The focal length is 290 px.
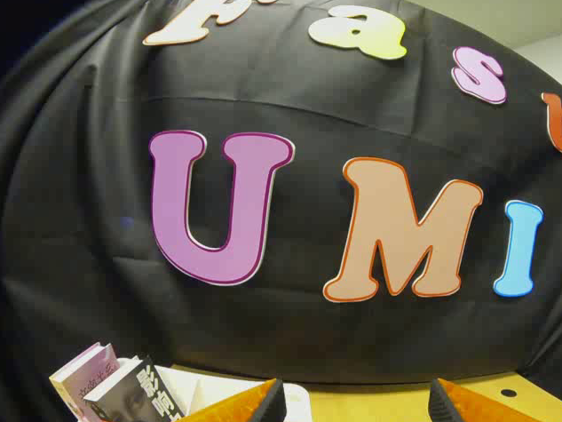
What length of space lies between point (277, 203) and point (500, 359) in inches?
29.28

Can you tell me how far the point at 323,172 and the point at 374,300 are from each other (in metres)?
0.296

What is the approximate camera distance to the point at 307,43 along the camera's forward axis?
1.704 feet

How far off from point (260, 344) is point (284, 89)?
1.889 ft

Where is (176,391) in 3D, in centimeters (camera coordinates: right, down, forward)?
(-20.7, 32.1, 37.0)

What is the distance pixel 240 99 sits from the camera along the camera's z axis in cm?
51.3

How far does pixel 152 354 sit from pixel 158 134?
558 millimetres

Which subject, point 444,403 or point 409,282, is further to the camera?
point 409,282

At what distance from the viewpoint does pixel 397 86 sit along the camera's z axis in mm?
504

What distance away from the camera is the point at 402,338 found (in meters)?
0.513

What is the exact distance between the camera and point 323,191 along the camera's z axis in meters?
0.498

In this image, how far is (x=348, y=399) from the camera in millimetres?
508

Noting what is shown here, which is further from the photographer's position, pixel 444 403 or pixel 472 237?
pixel 472 237

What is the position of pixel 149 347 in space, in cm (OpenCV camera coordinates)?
(-35.1, 34.6, 57.4)

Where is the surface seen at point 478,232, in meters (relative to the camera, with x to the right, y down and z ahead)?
(0.418, 0.039, 0.498)

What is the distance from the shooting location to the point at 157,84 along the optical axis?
0.522 metres

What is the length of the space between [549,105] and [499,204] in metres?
0.434

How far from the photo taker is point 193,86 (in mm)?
519

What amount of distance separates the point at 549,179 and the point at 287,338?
0.786 metres

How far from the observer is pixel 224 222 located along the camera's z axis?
50.7cm
